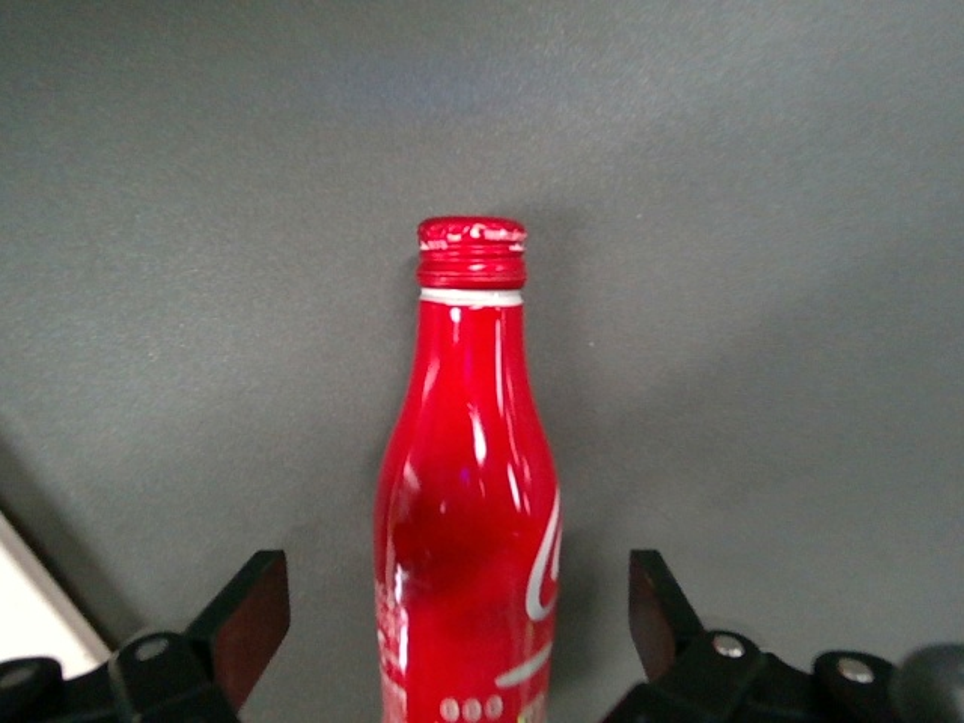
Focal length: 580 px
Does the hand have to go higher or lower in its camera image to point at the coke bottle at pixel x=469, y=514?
Seen from the hand camera, aiming at the coke bottle at pixel x=469, y=514 calls for a shift up.

